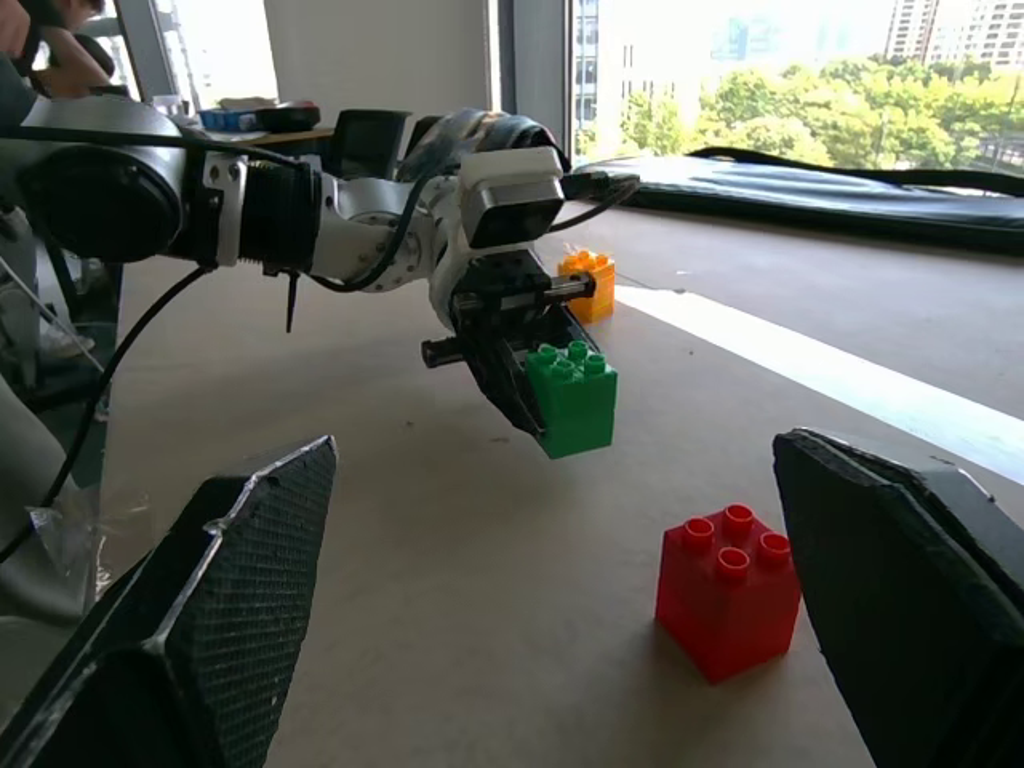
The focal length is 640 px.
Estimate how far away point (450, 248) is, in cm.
32.3
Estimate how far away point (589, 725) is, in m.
0.177
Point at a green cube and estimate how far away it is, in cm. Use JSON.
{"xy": [575, 397], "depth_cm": 27.0}
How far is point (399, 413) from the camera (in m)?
0.335
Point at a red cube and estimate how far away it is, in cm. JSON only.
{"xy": [728, 592], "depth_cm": 17.4}
